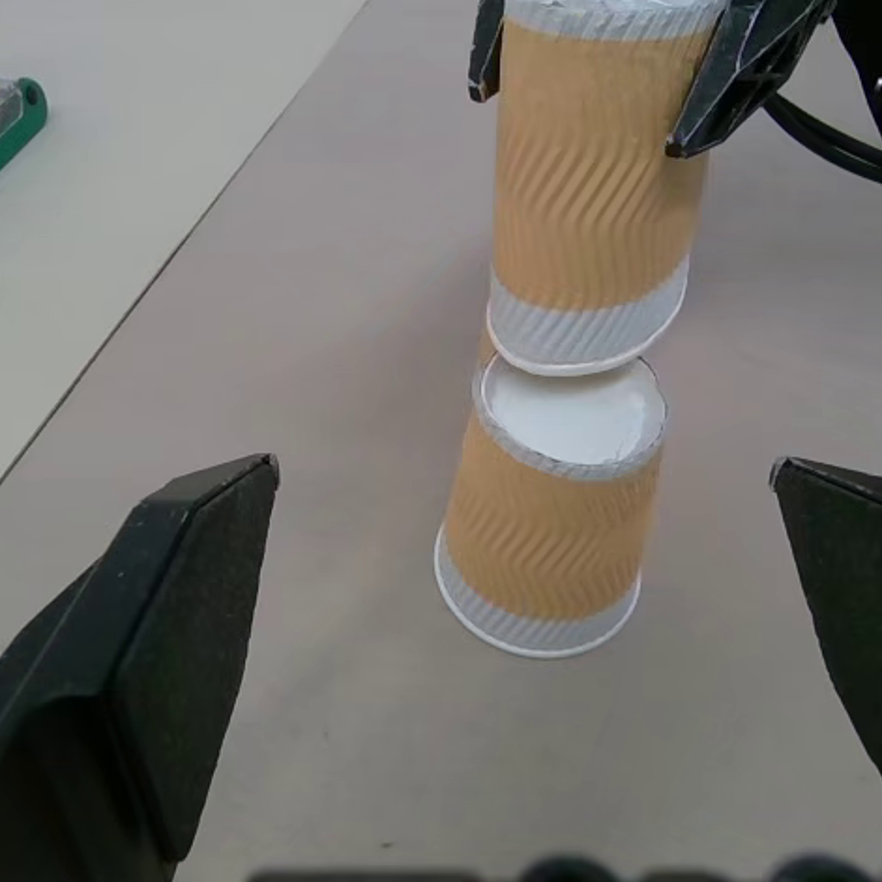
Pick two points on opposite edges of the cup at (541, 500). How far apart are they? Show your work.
Actual size ≈ 5.6 cm
Edges: (454, 484), (651, 520)
Apparent size = √((651 - 454)² + (520 - 484)²) = 200 px
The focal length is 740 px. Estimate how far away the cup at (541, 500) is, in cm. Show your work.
Distance = focal length · actual size / apparent size = 740 · 5.6 / 200 = 20.7 cm
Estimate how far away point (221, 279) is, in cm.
35.1
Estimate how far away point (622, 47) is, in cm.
14.1
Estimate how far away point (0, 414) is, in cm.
28.8
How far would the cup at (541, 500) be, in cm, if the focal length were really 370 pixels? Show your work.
Distance = focal length · actual size / apparent size = 370 · 5.6 / 200 = 10.4 cm
